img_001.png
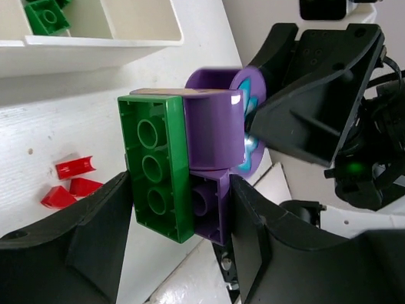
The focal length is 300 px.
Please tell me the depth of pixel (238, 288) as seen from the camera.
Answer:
around 50.5 cm
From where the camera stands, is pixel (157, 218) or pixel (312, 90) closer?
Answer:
pixel (157, 218)
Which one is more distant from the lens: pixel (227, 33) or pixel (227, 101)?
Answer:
pixel (227, 33)
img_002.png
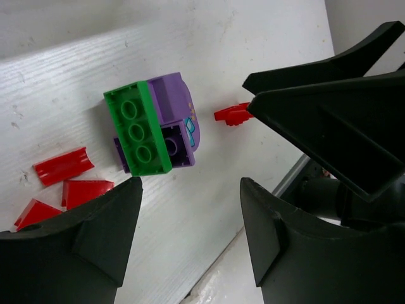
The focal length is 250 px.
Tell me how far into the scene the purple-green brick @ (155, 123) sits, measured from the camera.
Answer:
around 16.6 cm
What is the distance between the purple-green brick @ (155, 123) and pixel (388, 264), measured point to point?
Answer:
around 14.6 cm
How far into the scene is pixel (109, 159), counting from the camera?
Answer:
around 19.8 cm
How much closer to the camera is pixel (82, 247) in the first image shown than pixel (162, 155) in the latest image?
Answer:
8.6 cm
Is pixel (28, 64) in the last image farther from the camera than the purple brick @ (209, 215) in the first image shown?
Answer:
yes
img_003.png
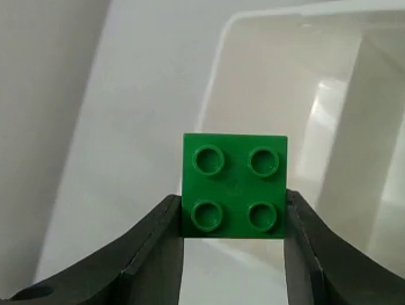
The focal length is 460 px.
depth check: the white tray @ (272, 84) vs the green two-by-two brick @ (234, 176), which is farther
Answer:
the white tray
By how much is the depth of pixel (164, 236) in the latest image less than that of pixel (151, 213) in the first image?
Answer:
3.5 cm
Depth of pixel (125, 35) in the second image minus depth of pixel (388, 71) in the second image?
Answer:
around -28.4 cm
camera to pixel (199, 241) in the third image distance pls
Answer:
around 42.1 cm
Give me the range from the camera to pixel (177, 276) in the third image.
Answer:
around 13.0 cm
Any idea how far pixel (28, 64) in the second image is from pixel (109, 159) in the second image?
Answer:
around 8.3 cm
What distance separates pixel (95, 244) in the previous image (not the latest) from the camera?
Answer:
around 8.5 cm
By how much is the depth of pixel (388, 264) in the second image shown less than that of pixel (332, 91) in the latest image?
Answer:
29.0 cm
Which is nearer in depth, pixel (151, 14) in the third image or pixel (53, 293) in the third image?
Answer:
pixel (53, 293) in the third image
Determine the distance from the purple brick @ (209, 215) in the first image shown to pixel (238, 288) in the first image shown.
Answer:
around 42.3 cm
